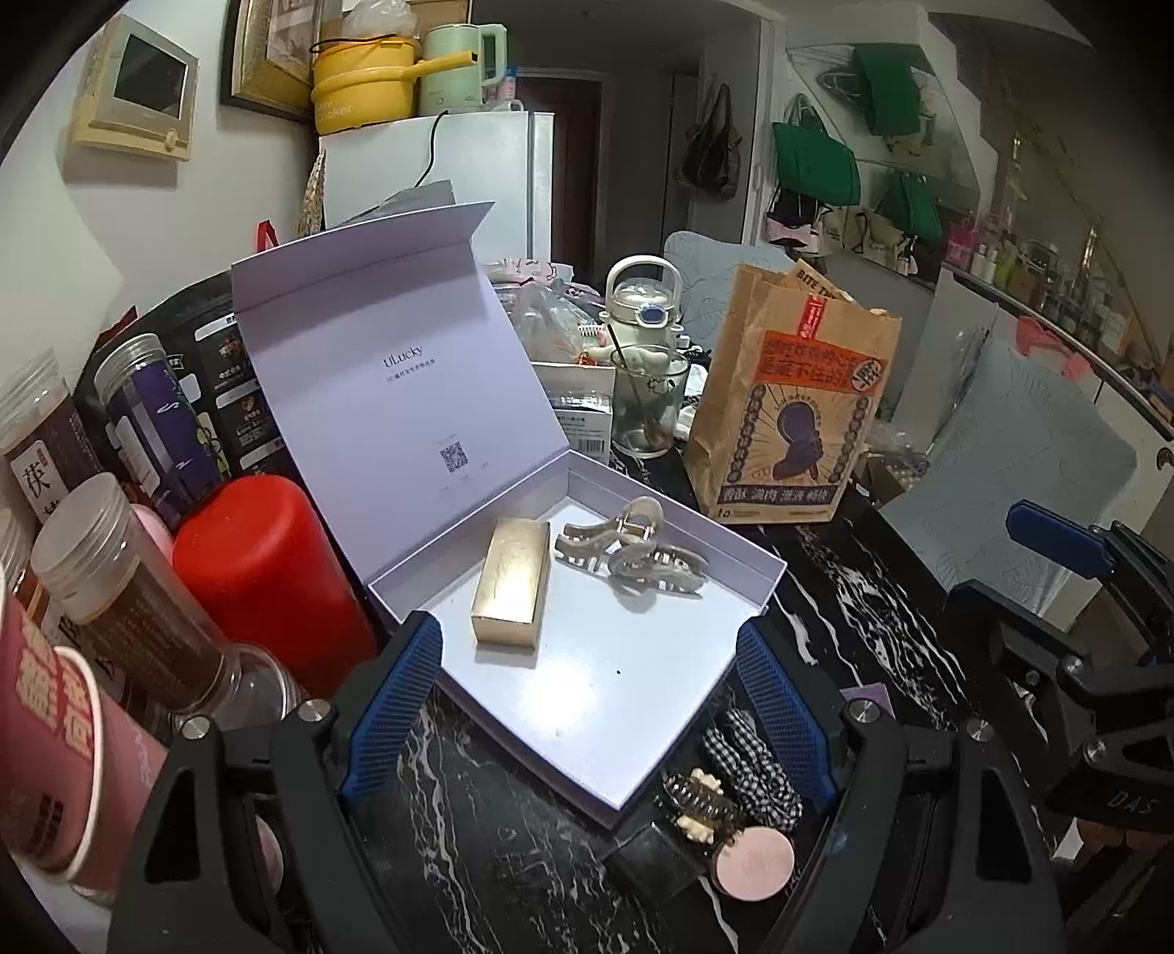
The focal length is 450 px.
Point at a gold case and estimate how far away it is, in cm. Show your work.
Location: (512, 584)
Endpoints: (479, 579), (545, 588)
Apparent span = √((545 - 479)² + (588 - 579)²) = 67 px
Physical span ≈ 4.8 cm
Depth = focal length · physical span / apparent span = 450 · 4.8 / 67 = 32.2 cm
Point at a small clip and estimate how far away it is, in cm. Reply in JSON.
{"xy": [698, 804], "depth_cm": 20.5}
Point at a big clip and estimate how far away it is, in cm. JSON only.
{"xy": [632, 551], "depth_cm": 35.2}
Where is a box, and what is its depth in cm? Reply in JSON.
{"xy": [624, 690], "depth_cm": 29.5}
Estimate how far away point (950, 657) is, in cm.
30.1
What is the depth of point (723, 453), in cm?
38.4
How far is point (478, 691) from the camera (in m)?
0.287
